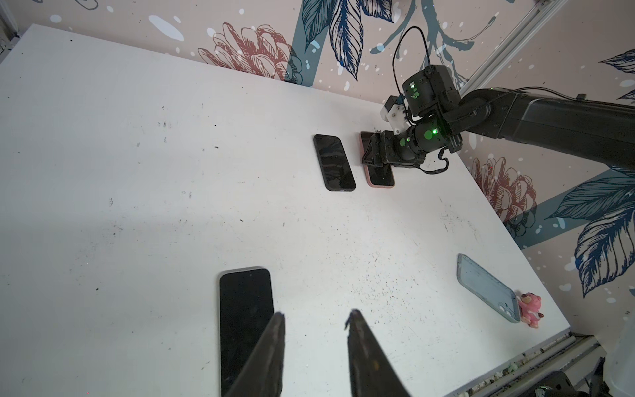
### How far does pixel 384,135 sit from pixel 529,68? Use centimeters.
56.7 cm

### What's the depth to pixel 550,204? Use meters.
0.609 m

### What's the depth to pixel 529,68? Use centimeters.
65.5 cm

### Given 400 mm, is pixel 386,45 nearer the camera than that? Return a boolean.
false

